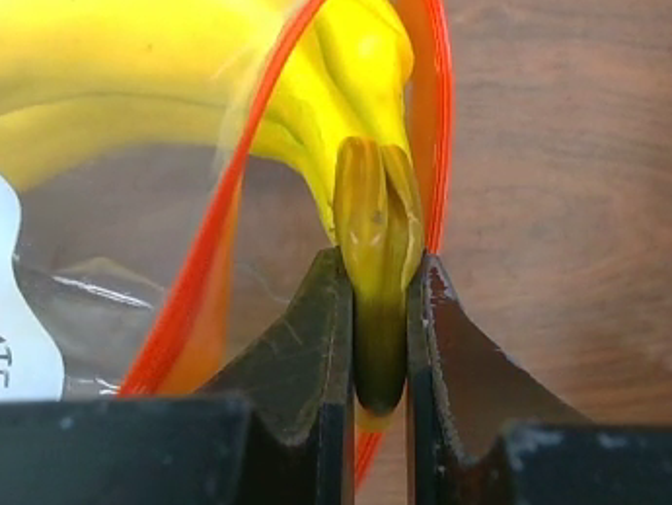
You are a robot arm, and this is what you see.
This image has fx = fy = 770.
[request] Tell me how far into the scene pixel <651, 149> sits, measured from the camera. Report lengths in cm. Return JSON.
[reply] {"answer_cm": 28.4}
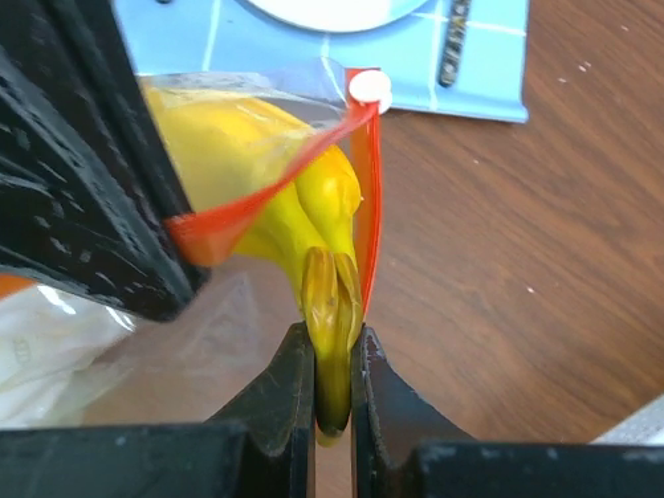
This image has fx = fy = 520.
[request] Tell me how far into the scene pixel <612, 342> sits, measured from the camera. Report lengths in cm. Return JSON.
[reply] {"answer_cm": 39.6}
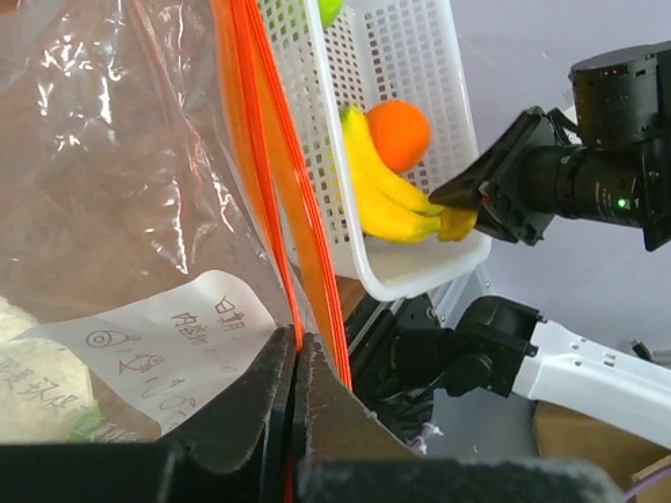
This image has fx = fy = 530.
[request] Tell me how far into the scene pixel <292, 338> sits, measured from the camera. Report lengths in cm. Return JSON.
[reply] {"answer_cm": 13.2}
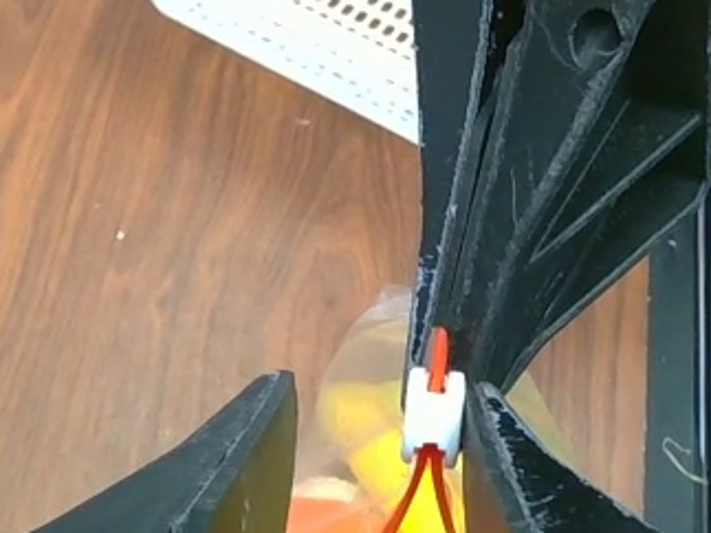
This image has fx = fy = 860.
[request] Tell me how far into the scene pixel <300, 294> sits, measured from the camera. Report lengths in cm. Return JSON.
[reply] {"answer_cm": 44.8}
